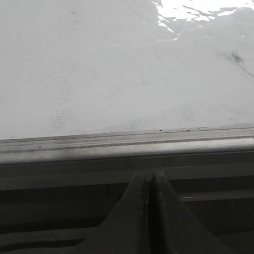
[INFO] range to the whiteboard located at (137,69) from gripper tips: 121 mm
